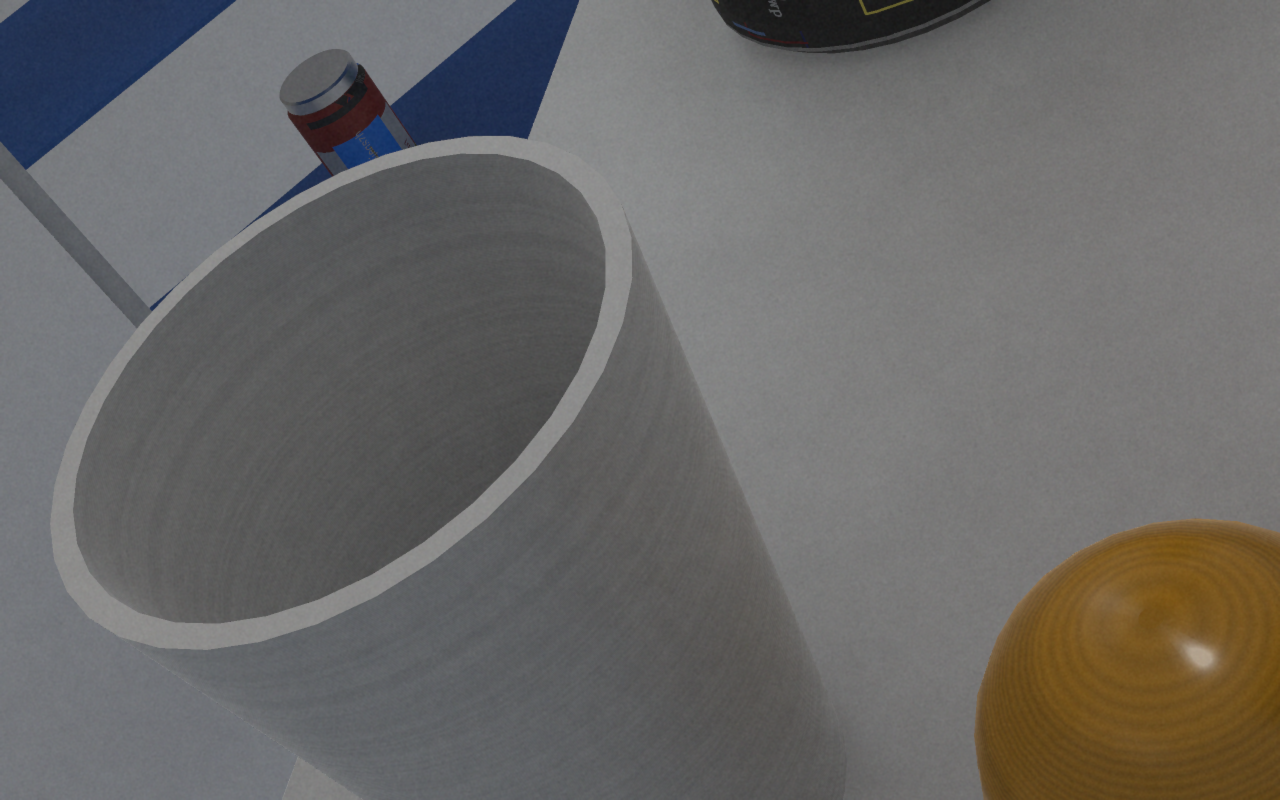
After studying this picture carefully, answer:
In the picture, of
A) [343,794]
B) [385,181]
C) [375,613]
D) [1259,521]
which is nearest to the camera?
[375,613]

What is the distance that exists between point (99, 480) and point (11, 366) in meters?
2.233

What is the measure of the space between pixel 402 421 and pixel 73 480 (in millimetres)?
49

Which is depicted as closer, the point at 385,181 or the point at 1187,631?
the point at 1187,631

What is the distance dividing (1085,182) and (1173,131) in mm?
17

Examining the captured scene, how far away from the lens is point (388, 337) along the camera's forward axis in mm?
227

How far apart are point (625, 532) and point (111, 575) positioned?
0.188 feet

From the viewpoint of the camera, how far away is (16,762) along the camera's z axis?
1765 mm

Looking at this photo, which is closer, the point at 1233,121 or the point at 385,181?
the point at 385,181

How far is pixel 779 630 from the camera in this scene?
0.216 meters

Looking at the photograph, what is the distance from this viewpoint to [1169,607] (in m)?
0.178

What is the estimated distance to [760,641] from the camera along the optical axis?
0.686 ft

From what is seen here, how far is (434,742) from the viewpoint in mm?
182

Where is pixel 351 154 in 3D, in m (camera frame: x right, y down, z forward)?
(-0.255, -0.217, 1.537)

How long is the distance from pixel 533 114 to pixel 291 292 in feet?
4.519

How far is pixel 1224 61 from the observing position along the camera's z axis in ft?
0.993

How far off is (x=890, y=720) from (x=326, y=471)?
85 mm

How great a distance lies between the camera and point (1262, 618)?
175mm

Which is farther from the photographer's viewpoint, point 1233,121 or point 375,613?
point 1233,121

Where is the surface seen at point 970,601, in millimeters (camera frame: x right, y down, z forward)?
(48, 29, 251)

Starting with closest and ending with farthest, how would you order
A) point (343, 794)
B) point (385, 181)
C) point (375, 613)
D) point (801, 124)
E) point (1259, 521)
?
point (375, 613) → point (385, 181) → point (1259, 521) → point (343, 794) → point (801, 124)

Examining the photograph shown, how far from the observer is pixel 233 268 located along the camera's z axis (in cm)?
21.5

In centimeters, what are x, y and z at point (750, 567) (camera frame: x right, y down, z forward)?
(1.3, 2.0, 20.7)
